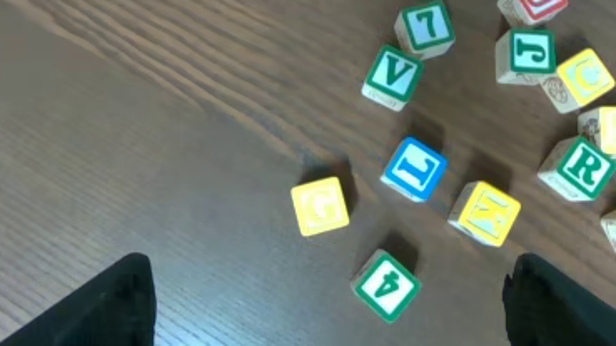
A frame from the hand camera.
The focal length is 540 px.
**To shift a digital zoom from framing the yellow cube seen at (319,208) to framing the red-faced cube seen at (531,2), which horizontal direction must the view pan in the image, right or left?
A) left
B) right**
B

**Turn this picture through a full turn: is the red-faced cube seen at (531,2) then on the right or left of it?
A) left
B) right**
B

